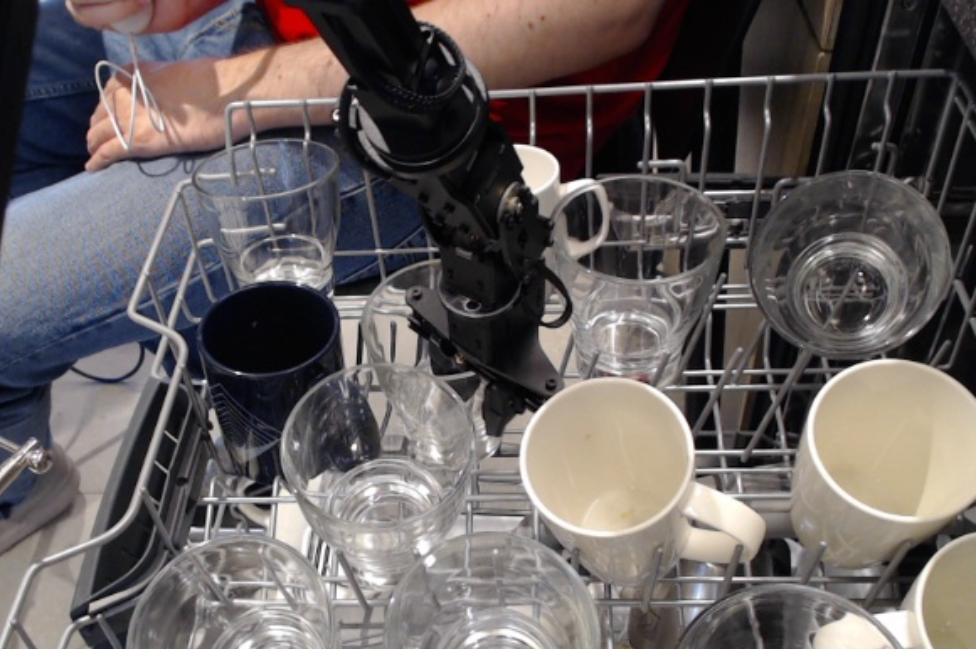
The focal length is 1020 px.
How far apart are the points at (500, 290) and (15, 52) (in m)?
0.327
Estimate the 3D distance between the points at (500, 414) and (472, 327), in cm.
6.5
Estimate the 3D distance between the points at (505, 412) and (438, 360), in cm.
5.1
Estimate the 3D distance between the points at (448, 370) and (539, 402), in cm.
6.7
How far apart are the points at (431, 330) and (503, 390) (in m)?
0.057
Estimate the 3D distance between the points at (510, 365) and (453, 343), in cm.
4.8
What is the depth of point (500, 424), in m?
0.582
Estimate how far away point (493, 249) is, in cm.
48.1
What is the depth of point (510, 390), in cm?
55.0
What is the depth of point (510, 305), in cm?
50.9
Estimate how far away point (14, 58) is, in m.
0.197
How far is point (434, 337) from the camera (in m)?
0.571
